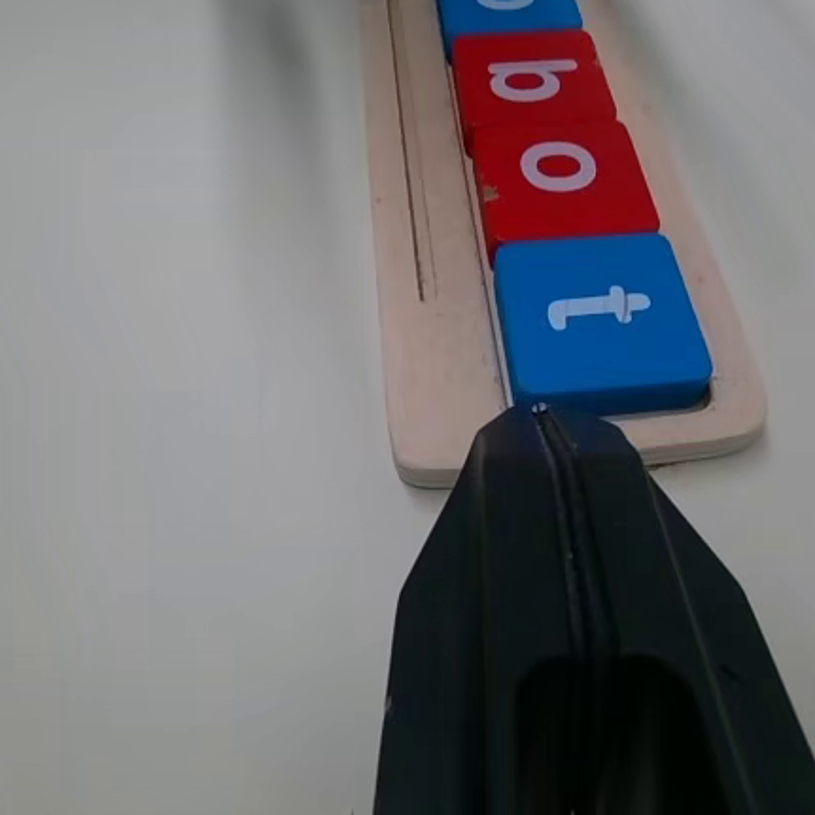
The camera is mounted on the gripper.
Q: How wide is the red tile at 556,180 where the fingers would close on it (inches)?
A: 1.3 in
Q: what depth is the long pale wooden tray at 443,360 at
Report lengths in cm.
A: 13.0 cm
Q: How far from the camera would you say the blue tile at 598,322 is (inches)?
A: 4.9 in
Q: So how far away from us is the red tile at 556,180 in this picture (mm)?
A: 144 mm
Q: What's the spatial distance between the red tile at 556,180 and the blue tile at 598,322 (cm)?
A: 3.5 cm
